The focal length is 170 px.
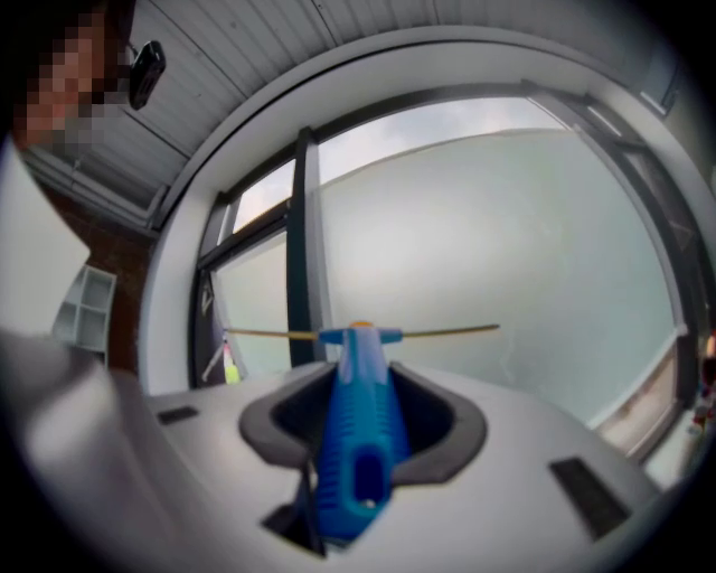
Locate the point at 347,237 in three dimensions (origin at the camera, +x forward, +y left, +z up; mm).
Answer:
(618, 57, 169)

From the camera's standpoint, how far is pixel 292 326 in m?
0.454

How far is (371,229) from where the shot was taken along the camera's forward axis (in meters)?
0.590

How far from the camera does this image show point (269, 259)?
2.603ft

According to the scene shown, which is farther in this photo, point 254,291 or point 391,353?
point 254,291

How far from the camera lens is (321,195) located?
74.0 centimetres

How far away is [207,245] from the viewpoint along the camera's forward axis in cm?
93.9

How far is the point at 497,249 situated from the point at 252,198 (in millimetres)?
1533

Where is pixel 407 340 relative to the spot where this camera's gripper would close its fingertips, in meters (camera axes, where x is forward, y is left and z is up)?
(0.342, -0.134, -0.111)

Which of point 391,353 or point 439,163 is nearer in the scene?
point 391,353

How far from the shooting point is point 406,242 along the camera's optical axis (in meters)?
0.532

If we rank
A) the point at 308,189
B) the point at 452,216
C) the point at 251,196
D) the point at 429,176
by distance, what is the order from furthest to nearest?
the point at 251,196
the point at 308,189
the point at 429,176
the point at 452,216

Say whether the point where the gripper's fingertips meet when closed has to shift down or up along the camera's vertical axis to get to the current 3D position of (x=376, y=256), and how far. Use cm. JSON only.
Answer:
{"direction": "up", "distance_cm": 13.9}

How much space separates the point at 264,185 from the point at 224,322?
1029 mm

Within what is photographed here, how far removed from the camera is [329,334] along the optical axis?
0.542ft

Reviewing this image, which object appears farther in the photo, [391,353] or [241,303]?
[241,303]

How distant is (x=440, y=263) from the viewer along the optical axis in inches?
18.75

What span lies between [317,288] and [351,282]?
0.117 meters

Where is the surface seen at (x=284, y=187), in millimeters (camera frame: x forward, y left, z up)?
(955, 511, 624)

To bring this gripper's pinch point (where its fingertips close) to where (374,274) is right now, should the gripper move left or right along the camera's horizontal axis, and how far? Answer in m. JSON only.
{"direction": "right", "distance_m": 0.045}

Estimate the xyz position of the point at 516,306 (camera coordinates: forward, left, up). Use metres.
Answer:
(0.368, -0.428, -0.066)

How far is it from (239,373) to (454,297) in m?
1.253

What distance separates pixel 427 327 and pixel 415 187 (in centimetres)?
51.1

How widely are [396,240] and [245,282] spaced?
33.18 inches

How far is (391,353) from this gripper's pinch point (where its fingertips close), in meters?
0.388

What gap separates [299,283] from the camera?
19.16 inches

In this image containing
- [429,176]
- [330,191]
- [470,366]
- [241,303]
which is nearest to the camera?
[470,366]
